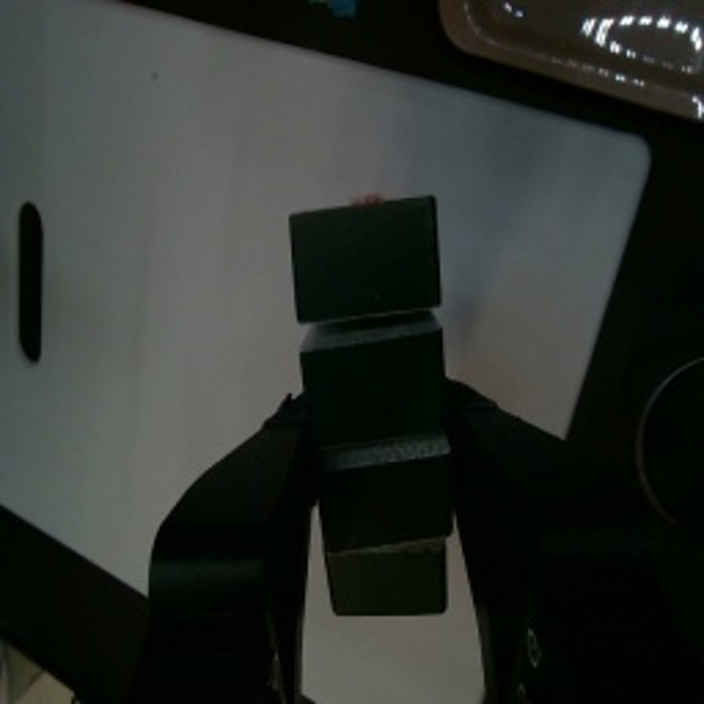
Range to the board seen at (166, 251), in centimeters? 26.9 cm
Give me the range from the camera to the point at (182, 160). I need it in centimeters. 25.6 cm
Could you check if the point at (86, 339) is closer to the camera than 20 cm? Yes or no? no
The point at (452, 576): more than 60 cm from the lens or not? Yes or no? no
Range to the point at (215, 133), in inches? 9.7 in
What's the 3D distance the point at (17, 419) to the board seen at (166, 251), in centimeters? 18.3 cm
